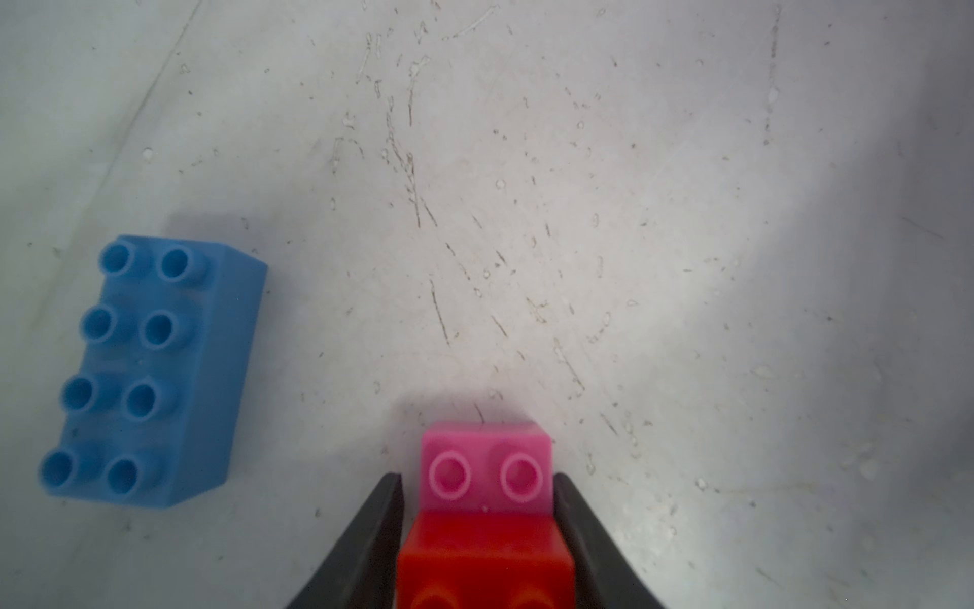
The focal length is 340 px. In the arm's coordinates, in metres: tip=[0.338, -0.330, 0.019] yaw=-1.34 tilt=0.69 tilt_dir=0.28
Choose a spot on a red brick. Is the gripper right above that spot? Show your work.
Red brick: at (485, 553)
Spot straight below the gripper: (479, 493)
Offset right in the picture ≈ 0.001 m
Offset up in the picture ≈ -0.003 m
Picture right, in the arm's axes = (cos(yaw), sin(yaw)) = (cos(-1.34), sin(-1.34)) = (0.229, -0.973)
Picture up, in the arm's axes = (-sin(yaw), cos(yaw)) = (0.973, 0.229)
Move = offset right × picture right + offset up × picture up = 0.001 × (0.229, -0.973) + (-0.003) × (0.973, 0.229) = (-0.003, -0.002) m
New position = tip + move = (0.338, -0.330) + (-0.003, -0.002) = (0.335, -0.332) m
Distance to move = √((-0.003)² + (-0.002)²) = 0.004 m
Lined up (within 0.02 m)? 0.004 < 0.02, so yes
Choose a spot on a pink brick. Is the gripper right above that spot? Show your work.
Pink brick: at (485, 465)
Spot straight below the gripper: (479, 493)
Offset right in the picture ≈ 0.001 m
Offset up in the picture ≈ 0.009 m
Picture right, in the arm's axes = (cos(yaw), sin(yaw)) = (cos(-1.34), sin(-1.34)) = (0.229, -0.973)
Picture up, in the arm's axes = (-sin(yaw), cos(yaw)) = (0.973, 0.229)
Move = offset right × picture right + offset up × picture up = 0.001 × (0.229, -0.973) + 0.009 × (0.973, 0.229) = (0.009, 0.001) m
New position = tip + move = (0.338, -0.330) + (0.009, 0.001) = (0.347, -0.329) m
Distance to move = √(0.009² + 0.001²) = 0.009 m
Lined up (within 0.02 m)? 0.009 < 0.02, so yes
